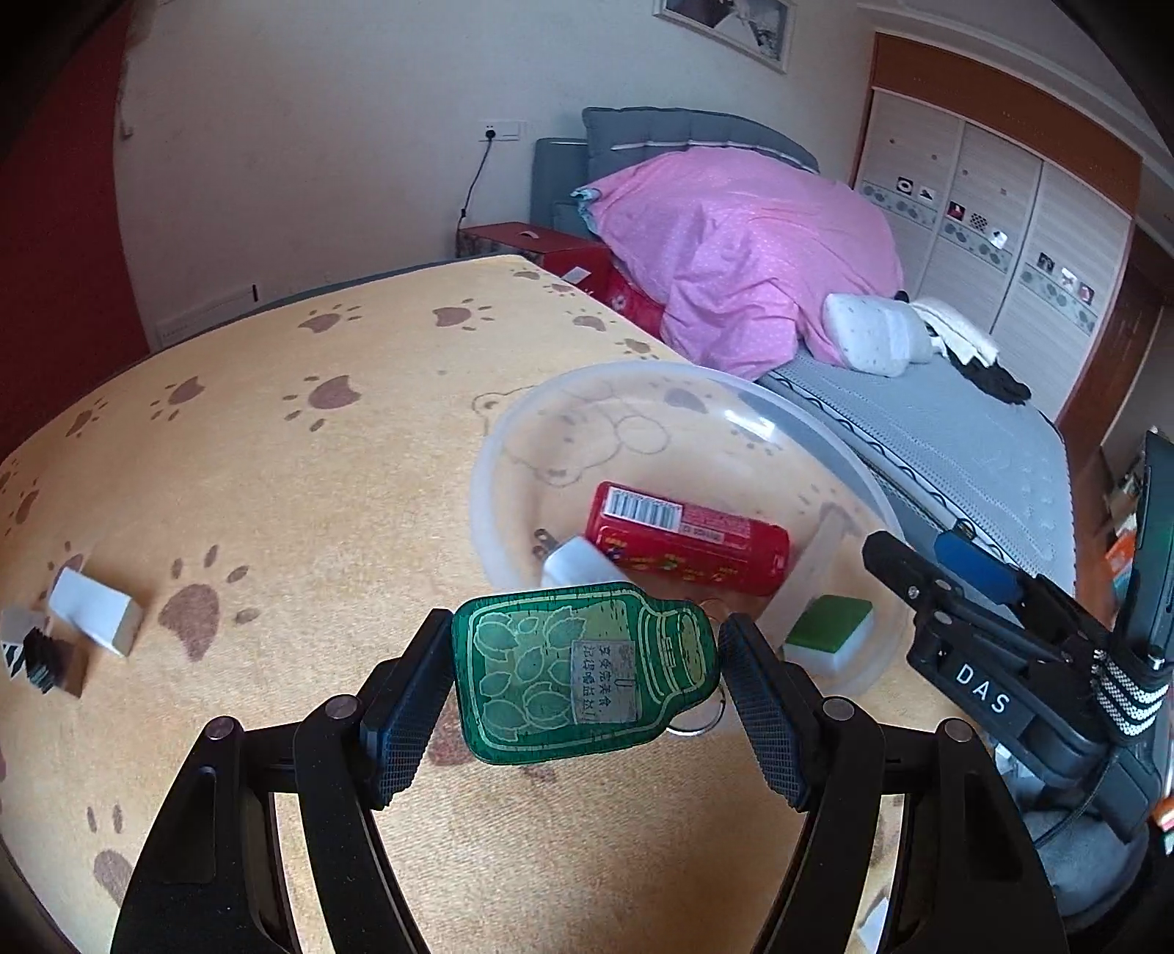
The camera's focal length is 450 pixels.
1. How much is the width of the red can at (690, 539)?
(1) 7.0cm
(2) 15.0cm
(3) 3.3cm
(3) 3.3cm
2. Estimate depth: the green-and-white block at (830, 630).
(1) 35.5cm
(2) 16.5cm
(2) 16.5cm
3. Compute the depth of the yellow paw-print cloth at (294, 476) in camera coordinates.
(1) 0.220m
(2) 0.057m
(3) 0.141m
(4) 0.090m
(1) 0.220m
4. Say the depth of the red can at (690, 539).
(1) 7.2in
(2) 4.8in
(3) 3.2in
(1) 7.2in
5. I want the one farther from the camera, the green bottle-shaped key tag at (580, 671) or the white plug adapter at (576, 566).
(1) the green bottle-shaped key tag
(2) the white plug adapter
(2) the white plug adapter
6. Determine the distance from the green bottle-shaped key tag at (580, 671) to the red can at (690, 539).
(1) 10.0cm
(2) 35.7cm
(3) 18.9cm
(1) 10.0cm
